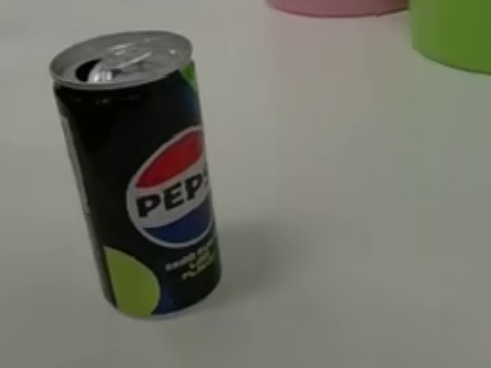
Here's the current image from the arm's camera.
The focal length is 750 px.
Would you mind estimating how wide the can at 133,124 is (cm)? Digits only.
4.8
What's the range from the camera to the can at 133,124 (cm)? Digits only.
25.4
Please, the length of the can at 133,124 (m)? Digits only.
0.110
